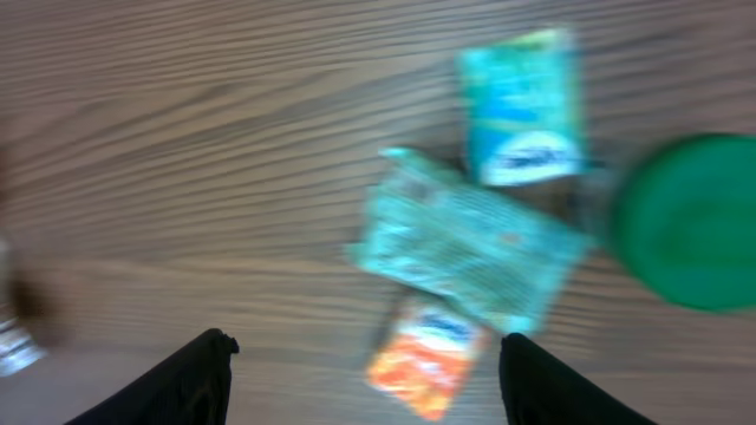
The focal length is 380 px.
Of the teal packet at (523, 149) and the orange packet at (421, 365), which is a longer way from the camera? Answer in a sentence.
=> The orange packet is further.
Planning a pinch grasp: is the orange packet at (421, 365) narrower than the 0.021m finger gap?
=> no
